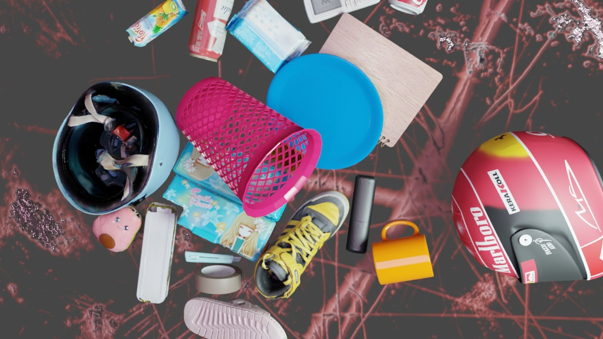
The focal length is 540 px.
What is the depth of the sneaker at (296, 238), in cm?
100.4
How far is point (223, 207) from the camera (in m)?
1.016
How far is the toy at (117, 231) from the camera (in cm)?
111.8
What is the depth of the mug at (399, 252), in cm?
99.3
